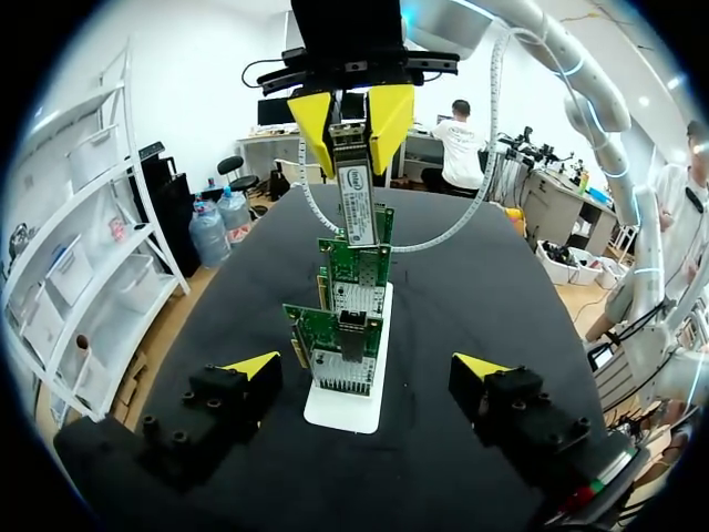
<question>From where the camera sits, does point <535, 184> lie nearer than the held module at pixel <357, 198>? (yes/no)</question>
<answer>no</answer>
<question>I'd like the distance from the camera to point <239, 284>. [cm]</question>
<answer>Somewhere near 36.1 cm.</answer>
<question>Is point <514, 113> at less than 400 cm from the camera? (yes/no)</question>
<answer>yes</answer>
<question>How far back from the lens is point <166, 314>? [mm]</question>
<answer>It's roughly 1112 mm from the lens.</answer>
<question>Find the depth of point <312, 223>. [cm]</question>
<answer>Close to 52.2 cm.</answer>
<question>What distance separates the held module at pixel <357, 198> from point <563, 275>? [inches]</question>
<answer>They're about 82.7 in apart.</answer>
